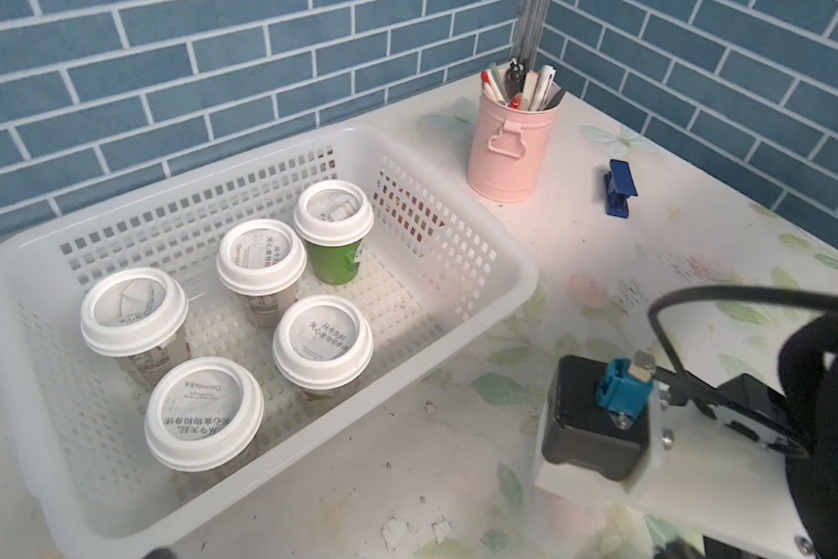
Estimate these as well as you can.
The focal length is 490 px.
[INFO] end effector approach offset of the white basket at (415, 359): 20.8cm
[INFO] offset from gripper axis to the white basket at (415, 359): left 0.2cm; down 11.0cm
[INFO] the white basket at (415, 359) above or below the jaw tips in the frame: above
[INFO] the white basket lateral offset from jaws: left 0.2cm
